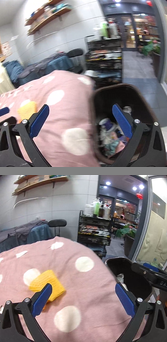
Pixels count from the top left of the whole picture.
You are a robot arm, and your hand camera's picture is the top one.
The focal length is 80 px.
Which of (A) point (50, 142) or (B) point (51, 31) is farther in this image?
(B) point (51, 31)

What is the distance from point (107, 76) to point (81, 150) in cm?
66.1

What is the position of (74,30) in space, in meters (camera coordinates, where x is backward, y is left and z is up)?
(-1.109, 0.141, 0.897)

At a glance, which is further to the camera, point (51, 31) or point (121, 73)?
point (51, 31)

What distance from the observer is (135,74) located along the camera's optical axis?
1599 mm

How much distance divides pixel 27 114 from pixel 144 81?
176.6 centimetres

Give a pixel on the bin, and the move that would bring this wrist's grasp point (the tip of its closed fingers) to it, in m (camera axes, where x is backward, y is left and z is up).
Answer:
[105, 95], offset (-0.216, -0.101, -0.017)

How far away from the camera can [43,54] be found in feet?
5.460

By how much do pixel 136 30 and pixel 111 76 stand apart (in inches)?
154.63

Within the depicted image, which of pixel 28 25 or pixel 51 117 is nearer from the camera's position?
pixel 51 117

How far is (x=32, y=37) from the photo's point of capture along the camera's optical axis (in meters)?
1.477

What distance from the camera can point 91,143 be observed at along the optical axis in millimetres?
153

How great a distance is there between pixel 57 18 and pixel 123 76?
186.7 centimetres

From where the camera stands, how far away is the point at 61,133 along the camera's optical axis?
142 millimetres

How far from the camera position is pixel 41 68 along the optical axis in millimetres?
924

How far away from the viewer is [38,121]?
0.071 meters

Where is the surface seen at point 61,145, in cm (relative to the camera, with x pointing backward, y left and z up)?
(-12.0, 4.4, -12.8)

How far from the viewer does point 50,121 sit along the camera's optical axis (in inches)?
6.90
